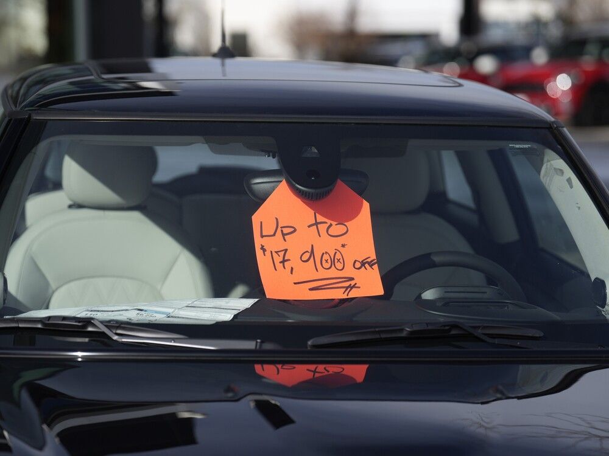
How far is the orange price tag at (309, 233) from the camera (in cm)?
413.2
